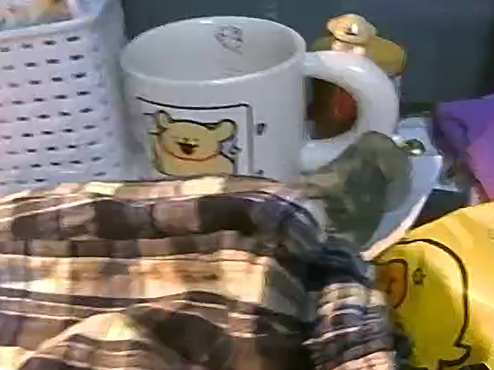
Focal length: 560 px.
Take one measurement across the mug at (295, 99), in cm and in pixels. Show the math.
True size: about 13.9 cm
Edges: (125, 95), (397, 102)
Apparent size = sqrt((397 - 125)^2 + (102 - 95)^2) = 272 px
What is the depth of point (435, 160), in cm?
27.8
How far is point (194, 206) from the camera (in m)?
0.184
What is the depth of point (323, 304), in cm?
15.0
